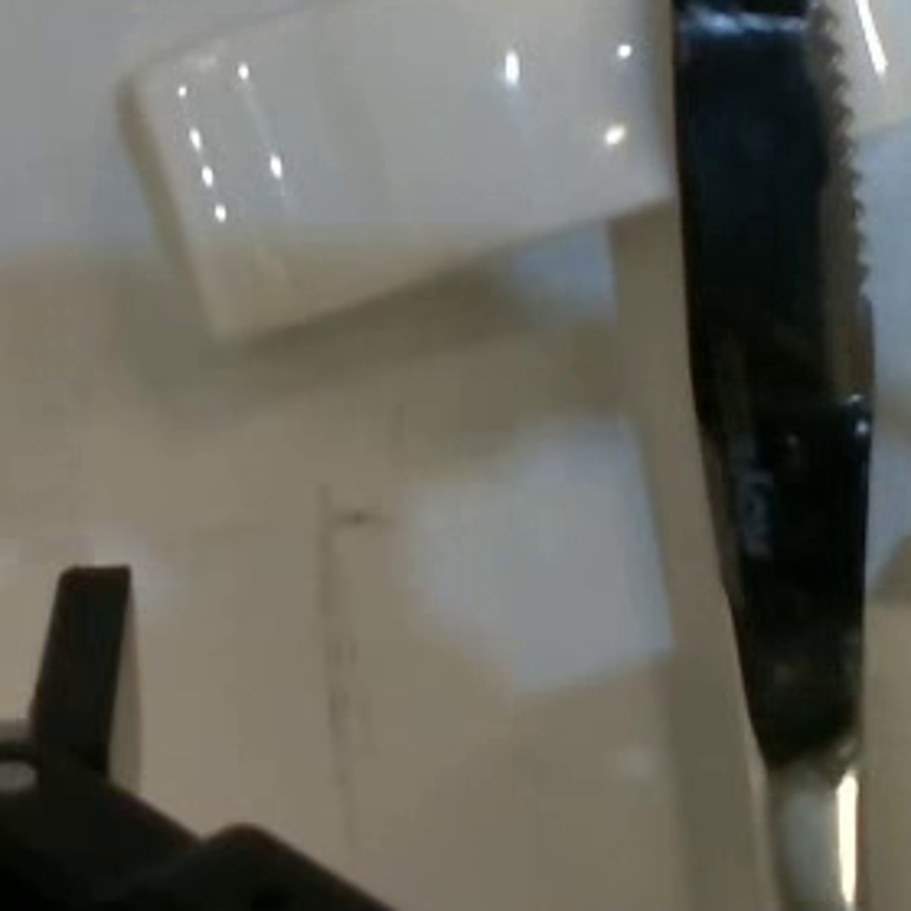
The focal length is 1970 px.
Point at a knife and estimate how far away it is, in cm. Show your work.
Position in the image: (768, 184)
Edges: (682, 255), (861, 244)
Apparent span = sqrt((861 - 682)^2 + (255 - 244)^2) = 179 px
Real span ≈ 1.8 cm
Depth = focal length * real span / apparent span = 1970 * 1.8 / 179 = 19.8 cm
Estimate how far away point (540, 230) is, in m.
0.198
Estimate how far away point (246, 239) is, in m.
0.202
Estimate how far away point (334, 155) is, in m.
0.200
